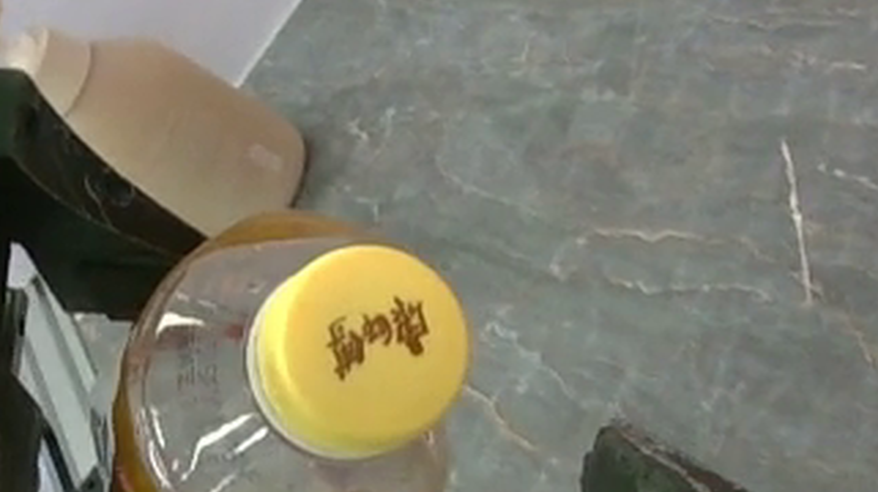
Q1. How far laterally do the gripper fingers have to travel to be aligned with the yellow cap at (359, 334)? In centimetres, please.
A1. 1.0 centimetres to the right

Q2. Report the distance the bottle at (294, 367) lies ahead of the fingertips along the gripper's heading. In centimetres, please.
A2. 0.8 centimetres

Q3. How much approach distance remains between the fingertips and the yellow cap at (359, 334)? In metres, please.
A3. 0.013 metres

